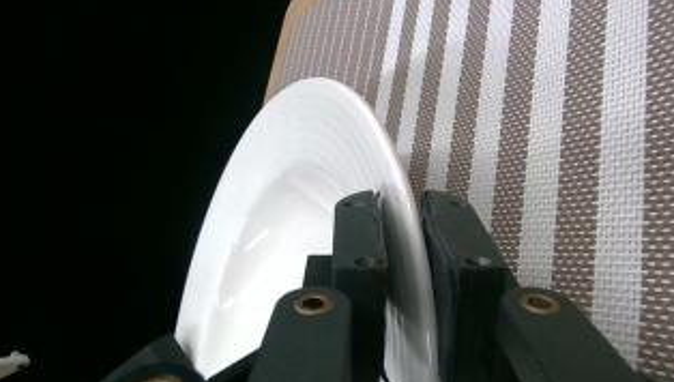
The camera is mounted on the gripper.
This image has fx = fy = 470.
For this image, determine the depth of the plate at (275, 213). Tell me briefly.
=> Somewhere near 21.6 centimeters.
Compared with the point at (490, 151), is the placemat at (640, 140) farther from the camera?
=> no
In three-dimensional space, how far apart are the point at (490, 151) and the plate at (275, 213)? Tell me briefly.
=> My estimate is 10.4 centimeters.
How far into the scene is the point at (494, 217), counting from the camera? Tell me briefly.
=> Somewhere near 14.2 centimeters.
